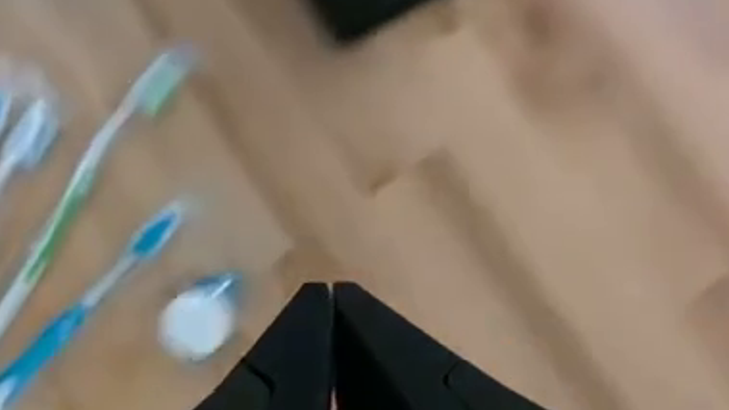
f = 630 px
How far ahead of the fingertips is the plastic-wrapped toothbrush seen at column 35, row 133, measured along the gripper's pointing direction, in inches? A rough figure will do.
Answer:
8in in the pointing direction.
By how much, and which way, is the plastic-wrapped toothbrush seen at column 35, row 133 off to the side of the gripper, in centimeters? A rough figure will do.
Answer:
It's 13cm to the left.
